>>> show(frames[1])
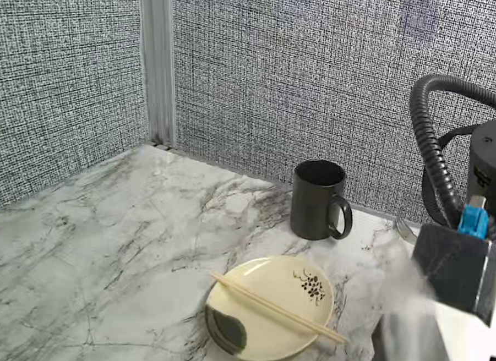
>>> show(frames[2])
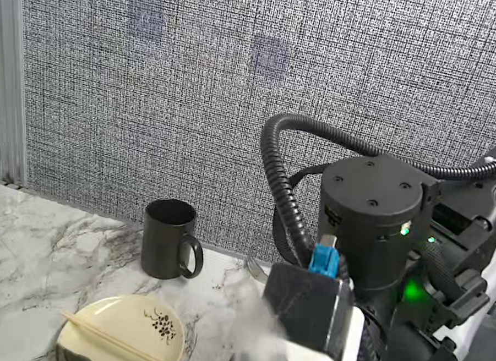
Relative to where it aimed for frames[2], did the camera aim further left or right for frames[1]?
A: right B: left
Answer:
B
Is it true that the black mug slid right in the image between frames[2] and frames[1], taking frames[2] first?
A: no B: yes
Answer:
B
